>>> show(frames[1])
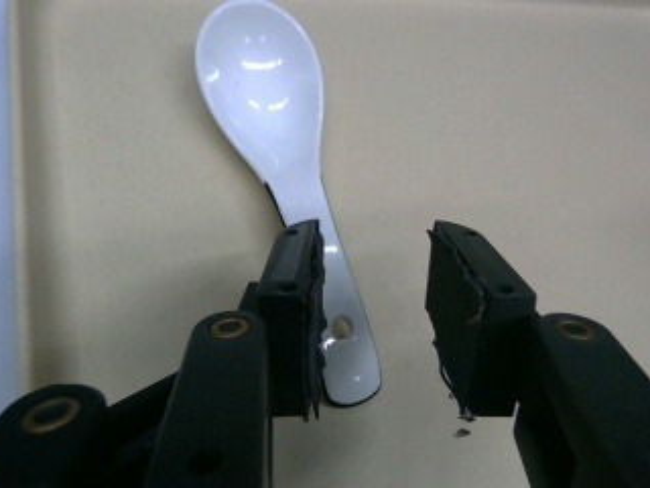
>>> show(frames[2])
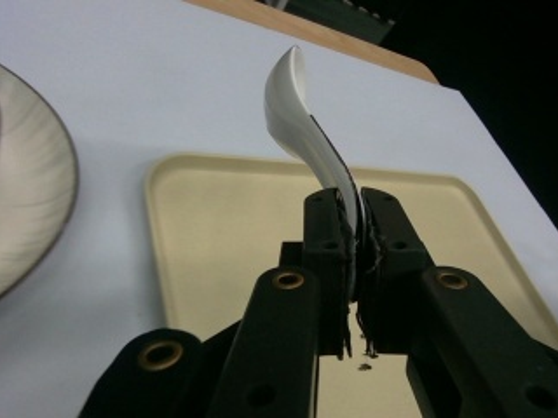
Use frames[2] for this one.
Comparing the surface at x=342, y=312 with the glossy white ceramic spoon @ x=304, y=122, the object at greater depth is the glossy white ceramic spoon @ x=304, y=122.
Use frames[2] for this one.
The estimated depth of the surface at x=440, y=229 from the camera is 38 cm.
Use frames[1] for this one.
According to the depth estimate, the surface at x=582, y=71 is 23 cm from the camera.
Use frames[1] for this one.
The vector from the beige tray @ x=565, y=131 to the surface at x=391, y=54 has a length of 9 cm.
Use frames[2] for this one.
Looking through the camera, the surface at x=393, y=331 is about 8 cm away.
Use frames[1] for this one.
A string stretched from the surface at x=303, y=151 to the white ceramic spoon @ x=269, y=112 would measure 2 cm.
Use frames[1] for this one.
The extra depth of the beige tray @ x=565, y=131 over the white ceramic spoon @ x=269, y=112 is 5 cm.
